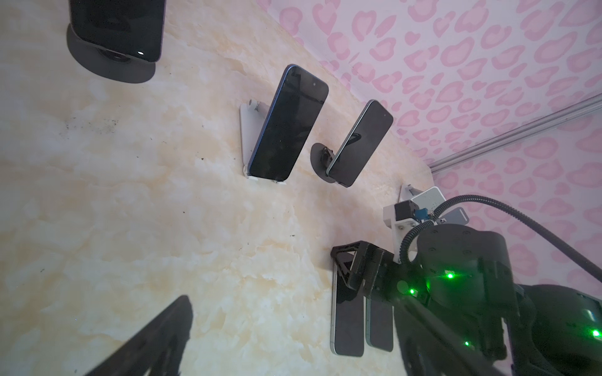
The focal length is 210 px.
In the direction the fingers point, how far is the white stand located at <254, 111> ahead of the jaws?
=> 31.4 cm.
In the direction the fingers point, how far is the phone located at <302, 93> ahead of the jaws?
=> 22.9 cm.
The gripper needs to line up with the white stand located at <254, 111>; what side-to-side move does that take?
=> 6.1 cm left.
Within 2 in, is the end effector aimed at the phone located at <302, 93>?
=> Nope.
